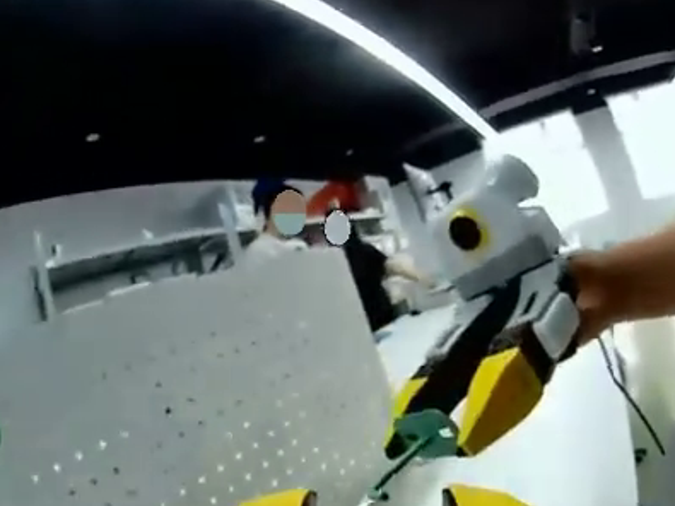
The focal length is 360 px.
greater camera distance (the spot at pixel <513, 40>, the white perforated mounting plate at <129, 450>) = The spot at pixel <513, 40>
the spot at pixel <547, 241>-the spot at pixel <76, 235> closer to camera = The spot at pixel <547, 241>
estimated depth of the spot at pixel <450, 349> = 19 centimeters
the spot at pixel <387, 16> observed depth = 242 centimeters
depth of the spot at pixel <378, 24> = 250 centimeters
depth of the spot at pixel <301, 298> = 48 centimeters
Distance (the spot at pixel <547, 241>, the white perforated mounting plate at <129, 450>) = 37 centimeters
